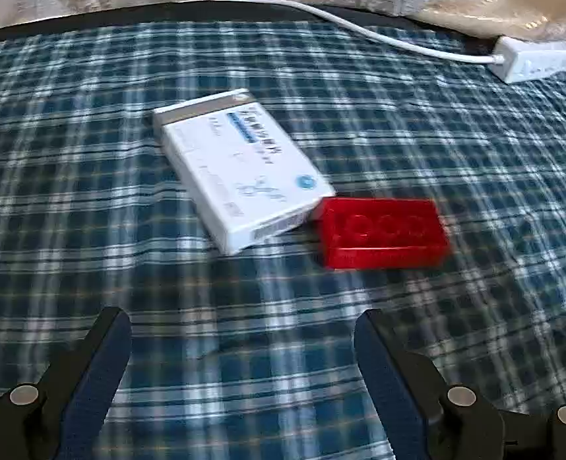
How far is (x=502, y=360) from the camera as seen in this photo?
0.19 meters

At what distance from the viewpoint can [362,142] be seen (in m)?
0.27

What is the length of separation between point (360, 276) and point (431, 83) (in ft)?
0.73

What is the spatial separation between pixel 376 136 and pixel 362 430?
19.4cm

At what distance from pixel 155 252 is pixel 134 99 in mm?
130

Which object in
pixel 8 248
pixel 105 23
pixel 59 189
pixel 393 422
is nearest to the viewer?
pixel 393 422

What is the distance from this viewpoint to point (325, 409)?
0.533 feet

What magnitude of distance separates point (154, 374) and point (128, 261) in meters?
0.06

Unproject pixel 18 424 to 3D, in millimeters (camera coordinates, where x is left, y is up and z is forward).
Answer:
(49, -39, 59)

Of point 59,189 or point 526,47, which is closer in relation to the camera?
point 59,189

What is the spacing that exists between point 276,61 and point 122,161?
6.35 inches

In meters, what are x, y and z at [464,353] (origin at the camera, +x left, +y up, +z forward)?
(-0.093, -0.063, 0.186)

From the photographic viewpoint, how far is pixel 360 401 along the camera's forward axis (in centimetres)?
16.7

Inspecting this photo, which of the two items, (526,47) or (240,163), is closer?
(240,163)

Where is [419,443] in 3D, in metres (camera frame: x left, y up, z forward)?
(-0.028, -0.043, 0.071)

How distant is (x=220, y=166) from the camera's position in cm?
20.9

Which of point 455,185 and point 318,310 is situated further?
point 455,185

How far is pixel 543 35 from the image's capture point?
33.7 centimetres

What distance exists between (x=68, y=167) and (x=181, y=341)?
0.13m

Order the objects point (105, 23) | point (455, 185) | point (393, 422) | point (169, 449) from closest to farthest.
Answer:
point (393, 422) → point (169, 449) → point (455, 185) → point (105, 23)

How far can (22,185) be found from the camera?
20.6 cm

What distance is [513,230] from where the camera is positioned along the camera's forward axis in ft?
0.80

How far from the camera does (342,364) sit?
0.18 metres
